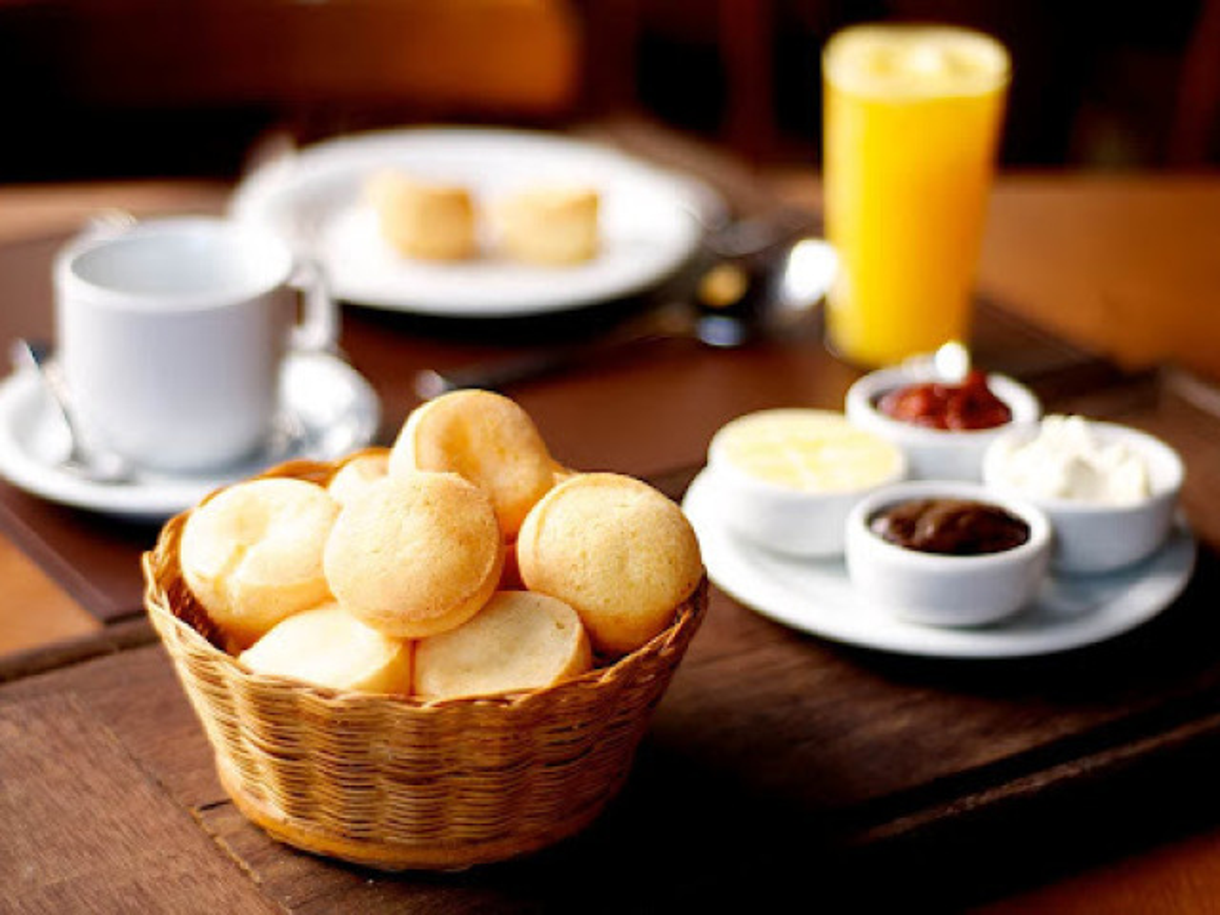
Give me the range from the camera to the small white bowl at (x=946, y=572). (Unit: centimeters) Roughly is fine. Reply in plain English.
Somewhere near 82 centimeters.
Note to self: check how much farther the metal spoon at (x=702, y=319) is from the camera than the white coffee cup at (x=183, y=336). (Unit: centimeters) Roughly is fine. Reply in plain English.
My estimate is 18 centimeters.
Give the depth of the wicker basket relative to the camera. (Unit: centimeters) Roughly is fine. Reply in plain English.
It's 70 centimeters away.
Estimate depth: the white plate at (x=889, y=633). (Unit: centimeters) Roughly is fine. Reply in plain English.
About 83 centimeters from the camera.
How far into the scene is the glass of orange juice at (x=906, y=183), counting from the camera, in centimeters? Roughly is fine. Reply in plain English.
It's roughly 105 centimeters from the lens.
